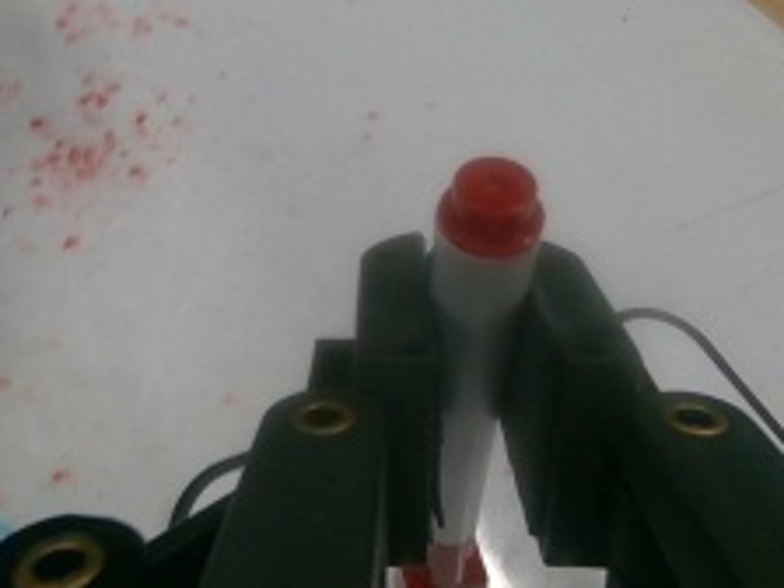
The red cap at [491, 211] and the white marker at [467, 386] are 1 in apart.
